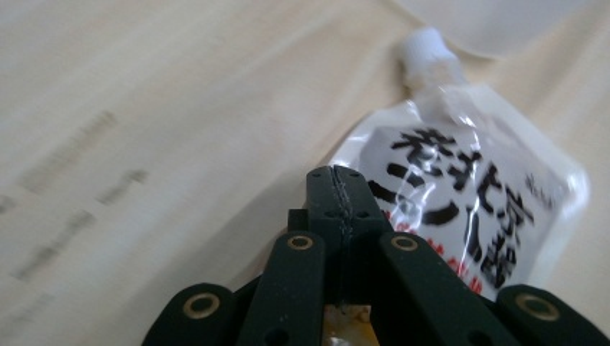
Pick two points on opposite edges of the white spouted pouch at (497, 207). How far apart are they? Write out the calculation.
Real span ≈ 8.9 cm
Edges: (392, 108), (555, 261)
Span in pixels = √((555 - 392)² + (261 - 108)²) = 224 px
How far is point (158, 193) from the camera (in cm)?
11.6
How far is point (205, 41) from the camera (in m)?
0.135
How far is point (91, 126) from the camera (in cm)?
12.0
